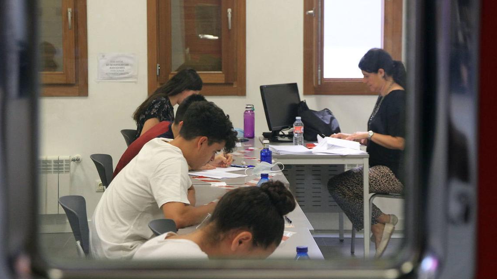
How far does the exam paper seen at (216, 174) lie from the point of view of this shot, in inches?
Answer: 190 in
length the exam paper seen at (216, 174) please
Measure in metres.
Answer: 0.29 m
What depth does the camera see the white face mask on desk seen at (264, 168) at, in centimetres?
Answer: 496 cm
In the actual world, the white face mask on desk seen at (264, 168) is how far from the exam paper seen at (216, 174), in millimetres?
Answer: 283 mm
